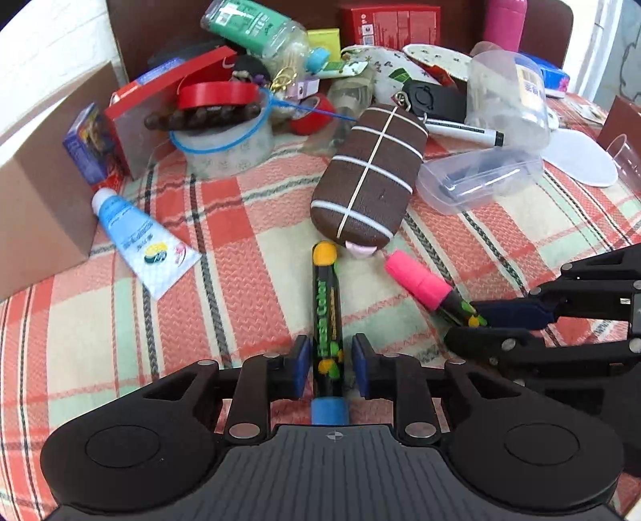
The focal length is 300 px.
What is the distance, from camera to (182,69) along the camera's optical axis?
0.658 ft

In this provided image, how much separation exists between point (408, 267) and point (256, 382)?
0.395 feet

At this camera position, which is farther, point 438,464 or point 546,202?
point 546,202

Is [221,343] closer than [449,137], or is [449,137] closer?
[221,343]

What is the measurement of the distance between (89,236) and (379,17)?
425mm

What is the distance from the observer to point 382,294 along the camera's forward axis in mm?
183

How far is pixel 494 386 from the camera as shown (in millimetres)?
77

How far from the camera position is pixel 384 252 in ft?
0.657

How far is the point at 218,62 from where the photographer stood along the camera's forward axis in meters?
0.219

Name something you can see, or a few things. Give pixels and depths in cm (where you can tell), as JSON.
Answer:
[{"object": "yellow cap", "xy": [325, 254], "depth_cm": 18.5}, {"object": "blue-and-white tube", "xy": [140, 240], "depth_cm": 19.9}, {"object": "clear plastic case", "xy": [476, 176]}, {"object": "cardboard box", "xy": [40, 192]}]

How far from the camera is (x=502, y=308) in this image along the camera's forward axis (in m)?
0.148

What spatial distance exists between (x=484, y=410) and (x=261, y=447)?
0.175ft

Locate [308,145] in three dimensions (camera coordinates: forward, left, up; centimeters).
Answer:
(27.0, 2.3, 12.2)

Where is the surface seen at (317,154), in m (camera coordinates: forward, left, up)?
(0.261, 0.013, 0.109)

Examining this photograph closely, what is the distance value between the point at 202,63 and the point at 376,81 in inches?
7.51

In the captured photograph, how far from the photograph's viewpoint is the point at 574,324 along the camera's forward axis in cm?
16.6

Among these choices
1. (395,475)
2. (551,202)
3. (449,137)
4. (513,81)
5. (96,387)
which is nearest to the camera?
(395,475)

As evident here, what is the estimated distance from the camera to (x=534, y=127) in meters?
0.206
